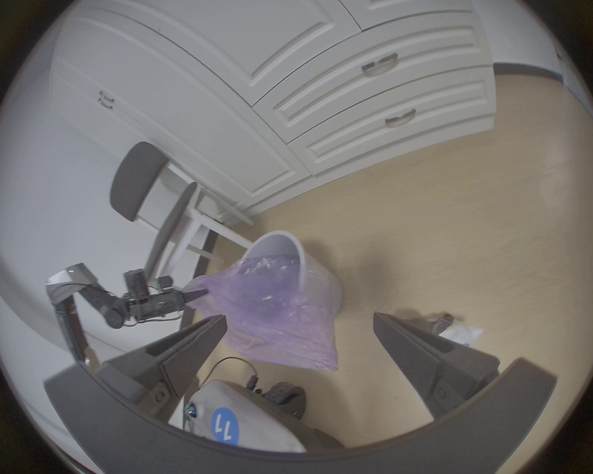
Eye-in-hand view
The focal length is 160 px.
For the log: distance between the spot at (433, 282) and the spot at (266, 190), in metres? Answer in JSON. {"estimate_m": 0.769}
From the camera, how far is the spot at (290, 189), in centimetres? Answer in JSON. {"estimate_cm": 78.1}
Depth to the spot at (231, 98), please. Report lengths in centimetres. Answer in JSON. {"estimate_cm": 39.8}
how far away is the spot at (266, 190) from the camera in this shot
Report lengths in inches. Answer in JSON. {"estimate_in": 31.2}
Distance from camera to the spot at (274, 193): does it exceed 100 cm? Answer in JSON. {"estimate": false}
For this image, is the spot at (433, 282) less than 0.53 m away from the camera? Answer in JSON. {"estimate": true}
